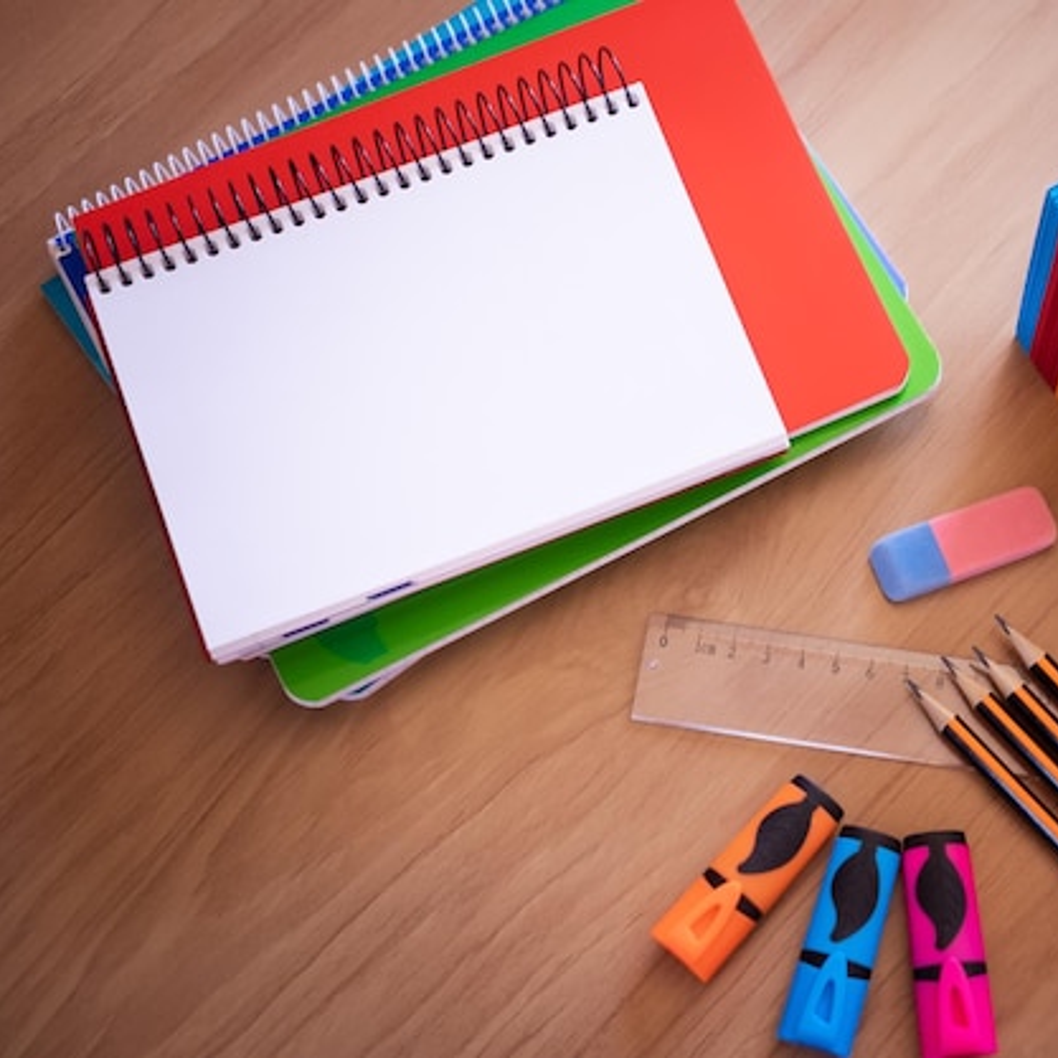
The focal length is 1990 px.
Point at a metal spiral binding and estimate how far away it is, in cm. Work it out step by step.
Position in the image: (361, 168)
Edge pixels: (87, 265), (620, 77)
Size in pixels = √((620 - 87)² + (265 - 77)²) = 565 px
Physical size ≈ 15.0 cm
Distance from the camera = focal length · physical size / size in pixels = 1990 · 15.0 / 565 = 52.8 cm
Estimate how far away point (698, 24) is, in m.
0.543
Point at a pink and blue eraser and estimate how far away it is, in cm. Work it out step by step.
Position in the image: (962, 544)
Edge pixels: (874, 572), (1051, 513)
Size in pixels = √((1051 - 874)² + (572 - 513)²) = 187 px
Physical size ≈ 4.9 cm
Distance from the camera = focal length · physical size / size in pixels = 1990 · 4.9 / 187 = 52.1 cm
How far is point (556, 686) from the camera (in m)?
0.516
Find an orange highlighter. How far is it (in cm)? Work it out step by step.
Position in the image: (747, 876)
Edge pixels: (676, 957), (823, 792)
Size in pixels = √((823 - 676)² + (957 - 792)²) = 221 px
Physical size ≈ 5.5 cm
Distance from the camera = focal length · physical size / size in pixels = 1990 · 5.5 / 221 = 49.5 cm
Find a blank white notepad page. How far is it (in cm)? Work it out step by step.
Position in the image: (432, 376)
Edge pixels: (153, 483), (716, 275)
Size in pixels = √((716 - 153)² + (483 - 275)²) = 600 px
Physical size ≈ 15.5 cm
Distance from the camera = focal length · physical size / size in pixels = 1990 · 15.5 / 600 = 51.4 cm
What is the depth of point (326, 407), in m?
0.510
